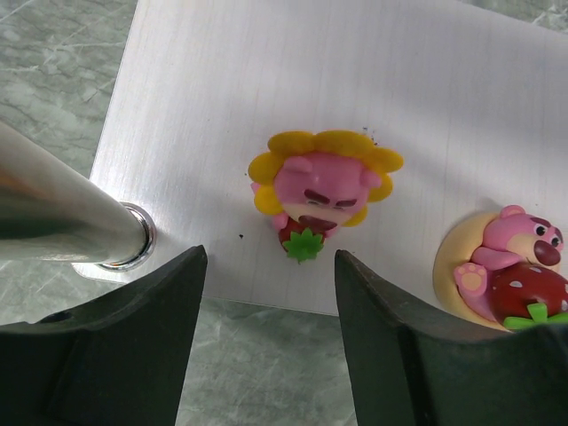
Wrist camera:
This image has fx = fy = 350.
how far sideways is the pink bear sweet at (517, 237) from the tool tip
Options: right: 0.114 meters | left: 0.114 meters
right: 0.114 meters
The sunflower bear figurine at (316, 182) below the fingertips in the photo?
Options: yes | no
no
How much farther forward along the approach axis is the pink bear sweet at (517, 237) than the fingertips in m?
0.013 meters
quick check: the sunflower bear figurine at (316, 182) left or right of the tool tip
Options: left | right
right
